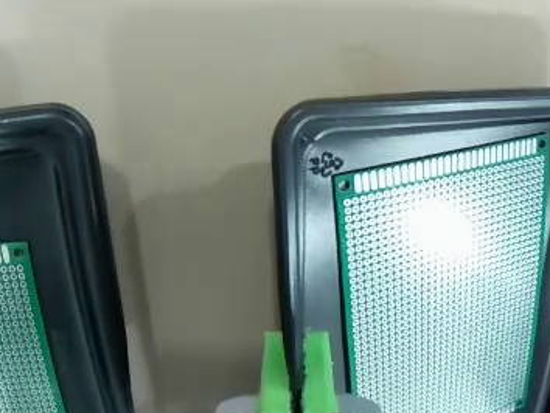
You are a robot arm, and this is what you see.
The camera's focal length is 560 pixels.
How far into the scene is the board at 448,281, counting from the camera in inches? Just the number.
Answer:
6.4
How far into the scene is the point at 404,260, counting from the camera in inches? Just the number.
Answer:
6.2
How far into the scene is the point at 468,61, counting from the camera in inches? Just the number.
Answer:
6.8
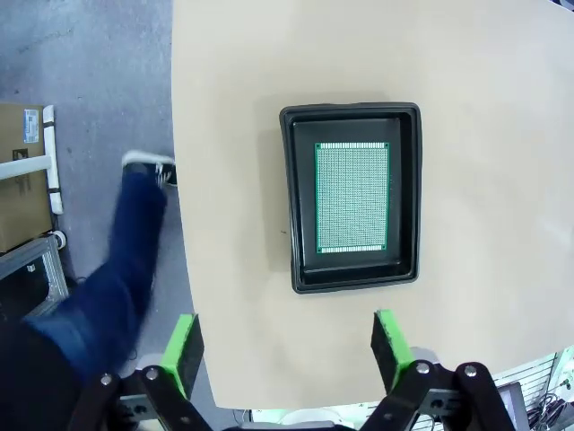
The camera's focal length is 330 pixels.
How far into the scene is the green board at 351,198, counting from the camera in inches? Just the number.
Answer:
13.3
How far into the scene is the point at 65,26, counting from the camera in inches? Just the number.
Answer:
39.8
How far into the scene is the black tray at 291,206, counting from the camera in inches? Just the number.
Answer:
12.2
